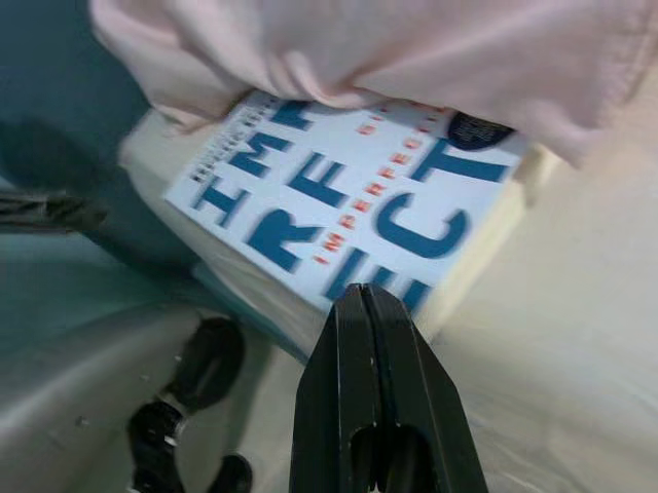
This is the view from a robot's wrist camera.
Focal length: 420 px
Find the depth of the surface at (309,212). 20.4 cm
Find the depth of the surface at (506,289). 15.1 cm
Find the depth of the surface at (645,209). 14.0 cm
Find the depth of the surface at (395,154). 19.2 cm
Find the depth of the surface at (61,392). 30.4 cm
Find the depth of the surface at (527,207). 16.0 cm
